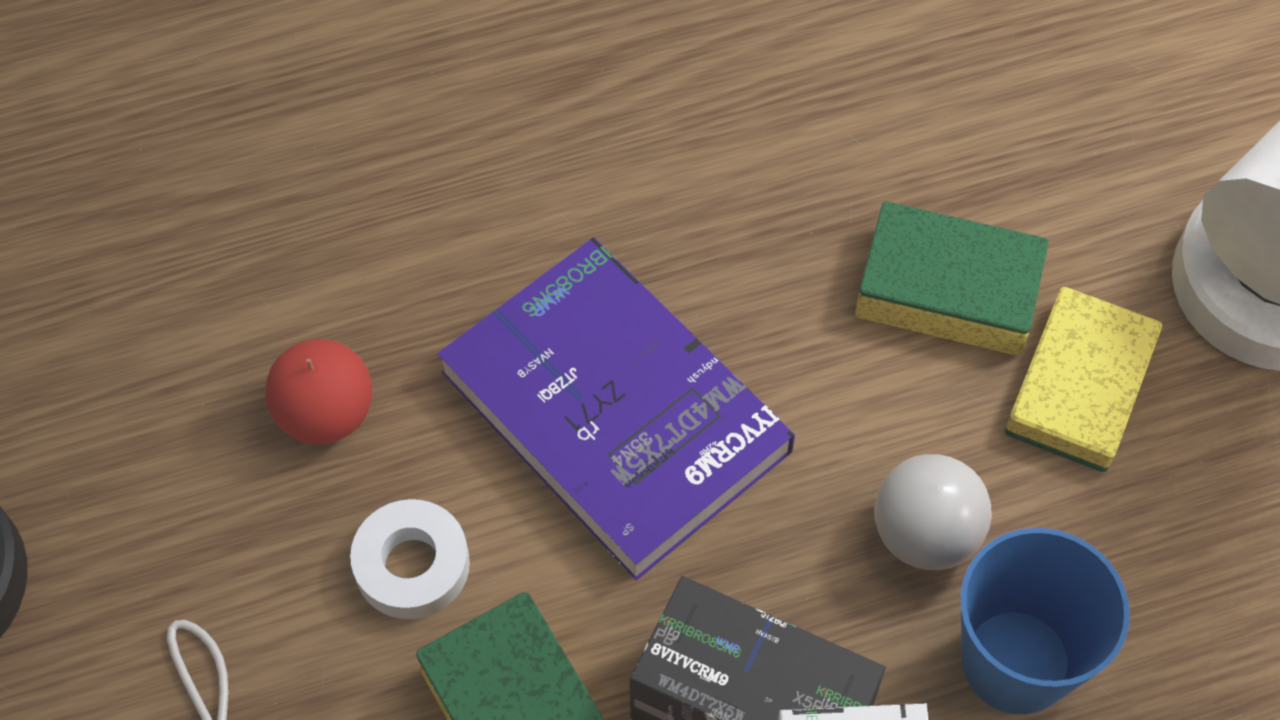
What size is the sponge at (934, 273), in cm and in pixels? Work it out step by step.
Physical size ≈ 10.5 cm
Edge pixels: (868, 258), (1036, 297)
Size in the image = √((1036 − 868)² + (297 − 258)²) = 172 px
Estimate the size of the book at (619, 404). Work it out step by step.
Physical size ≈ 18.6 cm
Edge pixels: (516, 294), (719, 511)
Size in the image = √((719 − 516)² + (511 − 294)²) = 297 px
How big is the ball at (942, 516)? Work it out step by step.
Physical size ≈ 6.5 cm
Edge pixels: (879, 488), (985, 535)
Size in the image = √((985 − 879)² + (535 − 488)²) = 116 px
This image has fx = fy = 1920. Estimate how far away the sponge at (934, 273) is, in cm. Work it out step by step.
Depth = focal length × physical size ÷ size in the image = 1920 × 10.5 ÷ 172 = 117.2 cm
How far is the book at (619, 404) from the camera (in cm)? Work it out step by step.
Depth = focal length × physical size ÷ size in the image = 1920 × 18.6 ÷ 297 = 120.2 cm
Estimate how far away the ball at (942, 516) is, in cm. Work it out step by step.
Depth = focal length × physical size ÷ size in the image = 1920 × 6.5 ÷ 116 = 107.6 cm
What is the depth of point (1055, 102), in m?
1.283
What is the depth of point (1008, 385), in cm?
118.3
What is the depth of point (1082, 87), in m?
1.288
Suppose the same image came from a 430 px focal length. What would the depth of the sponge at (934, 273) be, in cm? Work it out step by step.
Depth = focal length × physical size ÷ size in the image = 430 × 10.5 ÷ 172 = 26.2 cm
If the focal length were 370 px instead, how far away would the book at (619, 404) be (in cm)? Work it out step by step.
Depth = focal length × physical size ÷ size in the image = 370 × 18.6 ÷ 297 = 23.2 cm
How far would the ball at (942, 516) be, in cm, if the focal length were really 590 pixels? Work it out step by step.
Depth = focal length × physical size ÷ size in the image = 590 × 6.5 ÷ 116 = 33.1 cm
